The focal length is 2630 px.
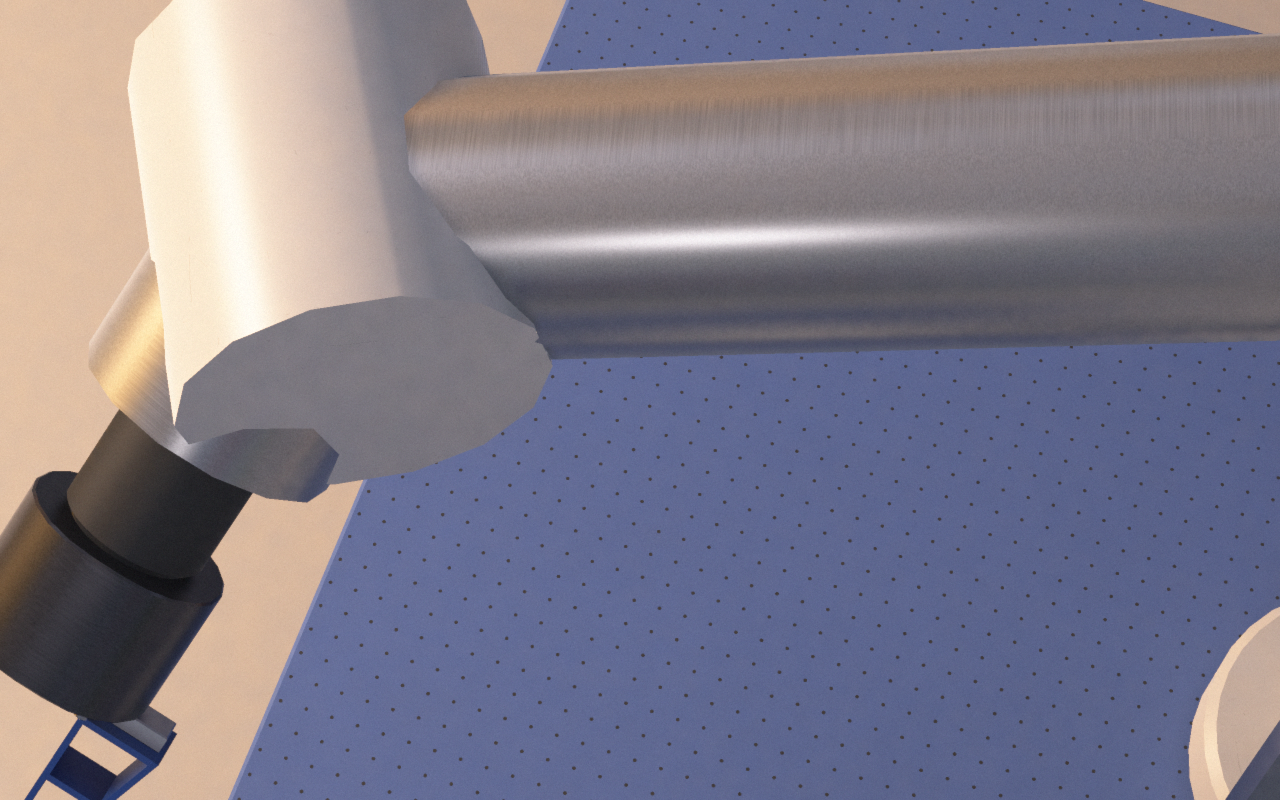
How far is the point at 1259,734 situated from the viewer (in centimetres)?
101.0

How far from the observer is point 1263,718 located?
101.4 centimetres

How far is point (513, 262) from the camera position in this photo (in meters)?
0.701

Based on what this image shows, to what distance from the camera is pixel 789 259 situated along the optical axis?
68.5 centimetres

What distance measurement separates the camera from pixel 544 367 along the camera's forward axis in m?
0.732

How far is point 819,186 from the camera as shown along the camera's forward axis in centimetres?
67.9

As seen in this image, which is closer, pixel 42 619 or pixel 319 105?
pixel 319 105

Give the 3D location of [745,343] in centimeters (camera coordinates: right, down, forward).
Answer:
(2.9, -1.5, 71.2)

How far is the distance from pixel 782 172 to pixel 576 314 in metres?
0.070

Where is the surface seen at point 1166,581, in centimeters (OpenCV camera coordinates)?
(21.6, 7.4, 107.8)

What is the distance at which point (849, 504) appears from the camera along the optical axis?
1090 millimetres

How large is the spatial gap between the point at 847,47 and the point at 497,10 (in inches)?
38.04

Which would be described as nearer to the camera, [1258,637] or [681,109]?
[681,109]

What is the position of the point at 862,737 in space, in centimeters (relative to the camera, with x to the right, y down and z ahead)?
(8.8, 13.4, 104.2)

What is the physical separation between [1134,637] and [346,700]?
0.319 m

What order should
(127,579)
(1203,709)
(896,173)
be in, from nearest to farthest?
1. (896,173)
2. (127,579)
3. (1203,709)

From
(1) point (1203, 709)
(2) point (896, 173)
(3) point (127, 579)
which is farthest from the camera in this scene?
(1) point (1203, 709)

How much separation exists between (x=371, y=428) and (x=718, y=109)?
13.8 centimetres

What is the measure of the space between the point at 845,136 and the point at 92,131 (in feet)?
4.825

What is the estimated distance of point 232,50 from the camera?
2.366 feet

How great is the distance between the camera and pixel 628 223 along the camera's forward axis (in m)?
0.691

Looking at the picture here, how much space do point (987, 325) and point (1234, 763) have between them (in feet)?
1.243
